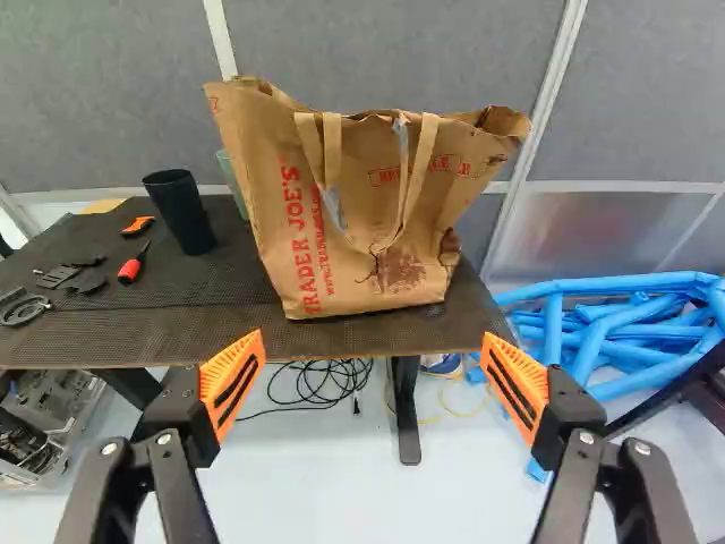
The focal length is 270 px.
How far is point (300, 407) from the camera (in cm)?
99.0
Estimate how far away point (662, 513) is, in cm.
7.8
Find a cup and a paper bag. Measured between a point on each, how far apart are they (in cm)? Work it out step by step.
Cup: at (179, 214), depth ≈ 54.4 cm
Paper bag: at (350, 226), depth ≈ 40.3 cm
Offset in the image plane ≈ 36.2 cm
Depth offset = 54.4 − 40.3 = 14.1 cm
Distance = √(offset in the image plane² + depth offset²) = √(36.2² + 14.1²) = 38.8 cm
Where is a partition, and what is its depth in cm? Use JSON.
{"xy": [385, 45], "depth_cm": 65.7}
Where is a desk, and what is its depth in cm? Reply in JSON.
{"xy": [148, 313], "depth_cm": 47.4}
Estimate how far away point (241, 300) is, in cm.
49.5
